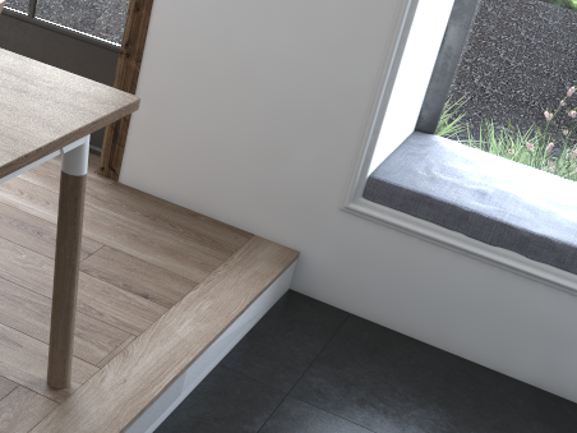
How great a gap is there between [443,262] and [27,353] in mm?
1378

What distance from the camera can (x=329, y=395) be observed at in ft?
10.6

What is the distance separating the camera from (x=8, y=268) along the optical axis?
314cm

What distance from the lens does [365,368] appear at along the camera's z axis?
3420 mm

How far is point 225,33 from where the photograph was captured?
11.7 ft

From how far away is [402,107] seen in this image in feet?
12.1

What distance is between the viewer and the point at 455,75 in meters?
3.98

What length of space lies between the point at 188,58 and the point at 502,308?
125 centimetres

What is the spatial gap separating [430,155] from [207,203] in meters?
0.76

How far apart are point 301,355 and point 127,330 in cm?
62

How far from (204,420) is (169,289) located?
0.46 meters

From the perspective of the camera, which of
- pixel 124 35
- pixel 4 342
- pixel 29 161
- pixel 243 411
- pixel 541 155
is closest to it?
pixel 29 161

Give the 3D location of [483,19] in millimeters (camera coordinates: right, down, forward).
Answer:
(638, -656, 3886)

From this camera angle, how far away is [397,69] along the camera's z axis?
135 inches

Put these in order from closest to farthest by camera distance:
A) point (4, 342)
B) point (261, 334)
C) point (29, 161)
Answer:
point (29, 161), point (4, 342), point (261, 334)

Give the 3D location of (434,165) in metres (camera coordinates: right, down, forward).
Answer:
(0.47, -0.17, 3.75)

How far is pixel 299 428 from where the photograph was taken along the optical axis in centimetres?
305

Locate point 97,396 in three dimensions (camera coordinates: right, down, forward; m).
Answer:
(-0.46, 0.44, 2.70)

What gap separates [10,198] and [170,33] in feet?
2.43

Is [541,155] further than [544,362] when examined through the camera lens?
Yes

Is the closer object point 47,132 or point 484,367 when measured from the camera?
point 47,132

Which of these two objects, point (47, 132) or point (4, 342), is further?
point (4, 342)

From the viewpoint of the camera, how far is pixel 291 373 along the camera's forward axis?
3287 mm
